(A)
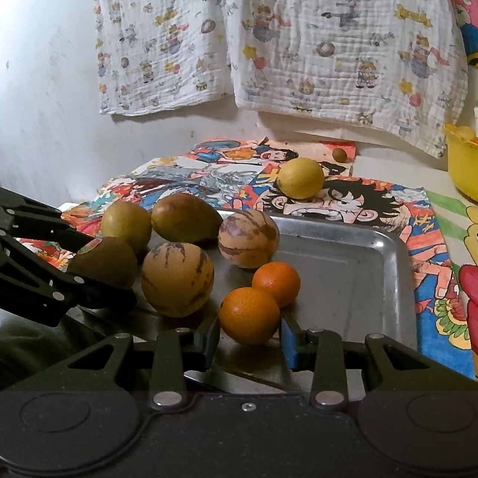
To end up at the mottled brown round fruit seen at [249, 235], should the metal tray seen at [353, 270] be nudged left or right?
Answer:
left
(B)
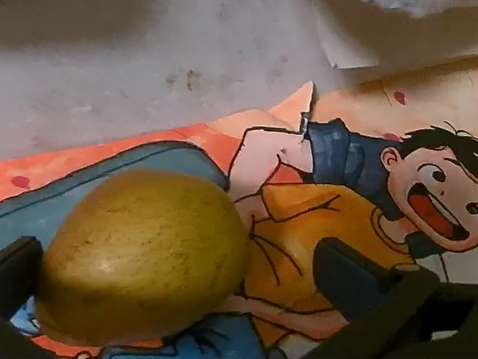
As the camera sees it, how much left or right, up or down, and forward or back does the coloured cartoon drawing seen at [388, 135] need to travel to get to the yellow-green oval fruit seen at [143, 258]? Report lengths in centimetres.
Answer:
11.5 to the left; 3.1 down; 9.8 back
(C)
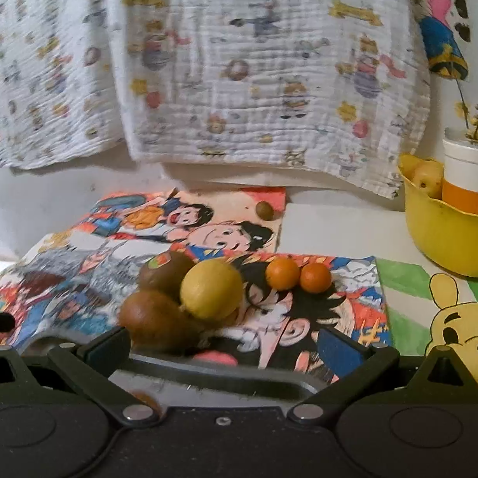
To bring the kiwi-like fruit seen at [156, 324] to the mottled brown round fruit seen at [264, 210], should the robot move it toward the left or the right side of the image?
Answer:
right
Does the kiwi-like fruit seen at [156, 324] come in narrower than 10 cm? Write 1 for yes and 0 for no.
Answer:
1
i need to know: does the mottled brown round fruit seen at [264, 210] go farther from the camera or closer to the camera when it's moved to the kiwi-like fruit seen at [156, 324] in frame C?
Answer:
closer
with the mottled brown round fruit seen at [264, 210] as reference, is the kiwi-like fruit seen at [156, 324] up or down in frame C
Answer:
down
